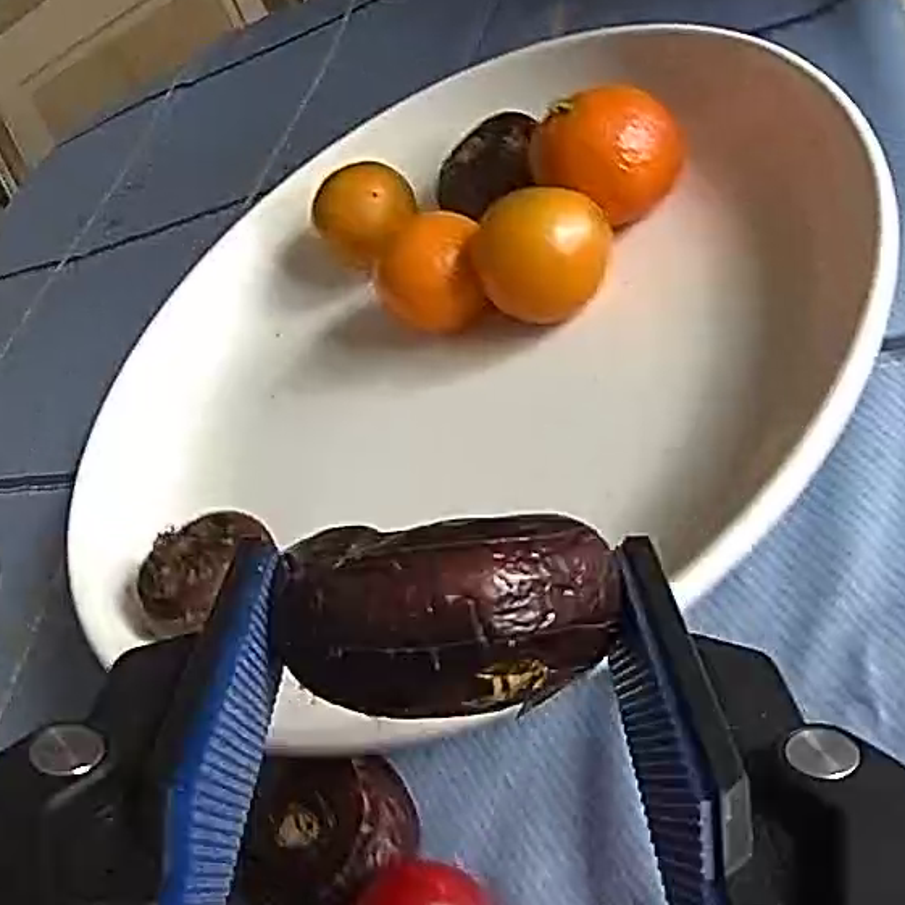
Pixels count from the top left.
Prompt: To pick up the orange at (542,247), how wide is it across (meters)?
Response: about 0.038 meters

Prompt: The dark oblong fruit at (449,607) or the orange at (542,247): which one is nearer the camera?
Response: the dark oblong fruit

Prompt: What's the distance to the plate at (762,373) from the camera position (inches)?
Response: about 9.1 inches

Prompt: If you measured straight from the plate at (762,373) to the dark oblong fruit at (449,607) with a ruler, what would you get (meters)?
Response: about 0.147 meters

